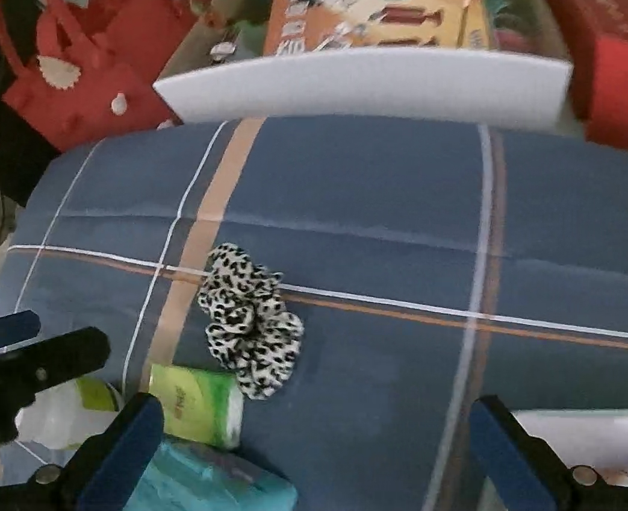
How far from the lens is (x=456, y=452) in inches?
6.84

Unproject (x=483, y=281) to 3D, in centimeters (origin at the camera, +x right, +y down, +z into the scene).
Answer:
(10.3, 1.4, 20.9)

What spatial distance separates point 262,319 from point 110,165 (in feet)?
0.946

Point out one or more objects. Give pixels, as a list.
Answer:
- clear storage bin [607, 466]

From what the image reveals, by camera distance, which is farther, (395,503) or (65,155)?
(65,155)

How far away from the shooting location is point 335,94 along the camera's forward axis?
31.3 cm

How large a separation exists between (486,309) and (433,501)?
4.58 inches

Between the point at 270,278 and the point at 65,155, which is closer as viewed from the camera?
the point at 270,278

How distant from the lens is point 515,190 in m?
0.227

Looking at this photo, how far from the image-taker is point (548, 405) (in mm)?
168

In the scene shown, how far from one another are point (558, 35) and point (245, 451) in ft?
1.362

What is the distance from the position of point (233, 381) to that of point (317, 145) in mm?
190

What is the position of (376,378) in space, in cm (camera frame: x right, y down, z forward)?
(3.7, 7.1, 20.4)

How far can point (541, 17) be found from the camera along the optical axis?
0.269 m

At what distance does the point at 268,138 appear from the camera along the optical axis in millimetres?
310

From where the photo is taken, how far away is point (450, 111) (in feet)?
0.964

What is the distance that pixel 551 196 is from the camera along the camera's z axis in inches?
8.58

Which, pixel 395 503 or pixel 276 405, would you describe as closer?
pixel 395 503
